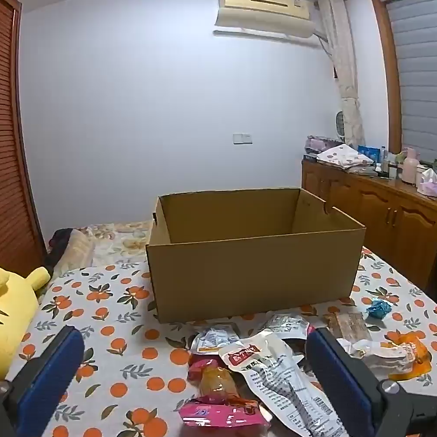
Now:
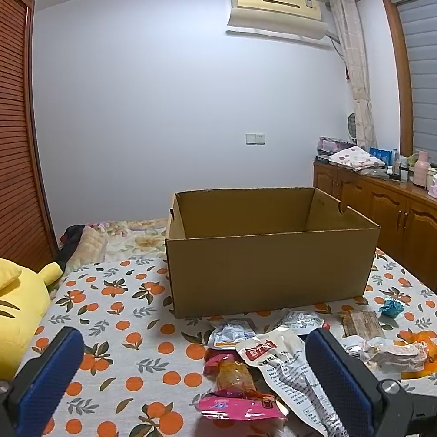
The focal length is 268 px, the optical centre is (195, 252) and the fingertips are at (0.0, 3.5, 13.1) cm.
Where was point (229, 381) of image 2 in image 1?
[211, 387]
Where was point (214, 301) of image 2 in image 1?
[198, 305]
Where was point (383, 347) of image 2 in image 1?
[369, 350]
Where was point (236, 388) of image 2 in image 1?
[218, 395]
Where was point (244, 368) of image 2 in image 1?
[227, 373]
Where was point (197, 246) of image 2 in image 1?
[179, 251]
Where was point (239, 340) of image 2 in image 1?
[222, 345]
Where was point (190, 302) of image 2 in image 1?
[173, 307]
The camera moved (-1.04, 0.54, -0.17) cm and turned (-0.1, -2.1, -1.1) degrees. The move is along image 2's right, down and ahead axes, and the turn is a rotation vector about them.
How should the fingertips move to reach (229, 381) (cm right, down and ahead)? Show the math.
In image 1: (211, 387)
Lens distortion: too large to triangulate
Depth ≈ 22.2 cm
Right of the camera ≈ 3.1 cm
Down from the camera ≈ 11.8 cm
From the fingertips = (right, down, depth) − fingertips = (3.1, 11.8, 22.2) − (0.0, 3.5, 13.1) = (3.1, 8.3, 9.1) cm
Between the fingers? no
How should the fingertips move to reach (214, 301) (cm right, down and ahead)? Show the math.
In image 1: (198, 305)
Lens distortion: small
With the camera's turn undone = (198, 305) rotated by (0.1, 2.1, 1.1) degrees = (207, 305)
Parallax in x = 207 − 214 = -7 px, too small to triangulate
Depth ≈ 35.0 cm
Right of the camera = (x − centre x) × depth / focal length = (214 − 195) × 35.0 / 268 = 2.5 cm
Down from the camera = (y − centre y) × depth / focal length = (301 − 252) × 35.0 / 268 = 6.4 cm
From the fingertips = (right, down, depth) − fingertips = (2.5, 6.4, 35.0) − (0.0, 3.5, 13.1) = (2.5, 2.9, 21.9) cm
Between the fingers? no
